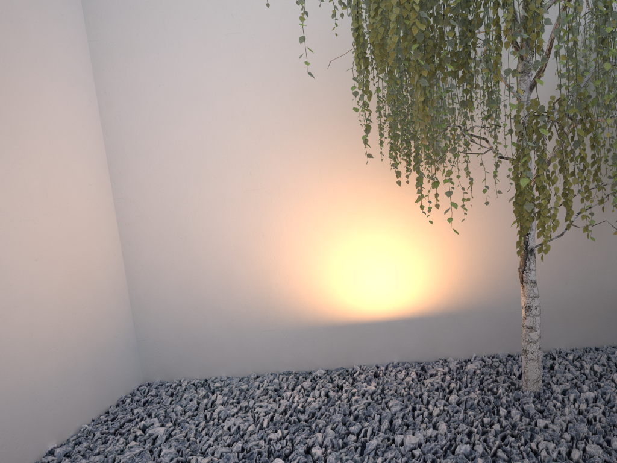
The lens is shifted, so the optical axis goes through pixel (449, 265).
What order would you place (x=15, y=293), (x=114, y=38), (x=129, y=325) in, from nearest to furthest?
(x=15, y=293)
(x=114, y=38)
(x=129, y=325)

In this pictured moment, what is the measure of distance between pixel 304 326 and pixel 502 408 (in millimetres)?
1397

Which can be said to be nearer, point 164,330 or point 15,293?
point 15,293

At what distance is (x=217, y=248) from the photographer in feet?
10.1

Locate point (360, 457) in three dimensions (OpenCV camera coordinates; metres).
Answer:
(-0.37, 0.82, 2.17)

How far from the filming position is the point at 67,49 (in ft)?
8.78

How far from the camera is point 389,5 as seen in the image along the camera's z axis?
55.9 inches

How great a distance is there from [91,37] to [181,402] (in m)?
2.12

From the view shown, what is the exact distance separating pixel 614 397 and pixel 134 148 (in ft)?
9.98

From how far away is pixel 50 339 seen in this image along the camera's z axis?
2444mm

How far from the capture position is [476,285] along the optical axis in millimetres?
3193

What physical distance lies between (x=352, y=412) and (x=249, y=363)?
0.97 metres

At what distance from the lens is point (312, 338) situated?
320 cm

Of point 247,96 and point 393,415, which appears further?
point 247,96

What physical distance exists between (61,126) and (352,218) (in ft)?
5.08

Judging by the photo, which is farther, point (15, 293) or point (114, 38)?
point (114, 38)

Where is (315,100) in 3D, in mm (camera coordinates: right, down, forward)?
(-810, -964, 2954)

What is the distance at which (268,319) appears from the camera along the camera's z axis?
10.4ft

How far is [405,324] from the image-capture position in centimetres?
321

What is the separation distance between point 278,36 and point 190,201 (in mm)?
1081

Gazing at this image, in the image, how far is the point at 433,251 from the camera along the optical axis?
314cm

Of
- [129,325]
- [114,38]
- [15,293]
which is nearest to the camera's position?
[15,293]

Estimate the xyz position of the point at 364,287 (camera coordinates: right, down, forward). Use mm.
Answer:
(-539, 134, 3158)
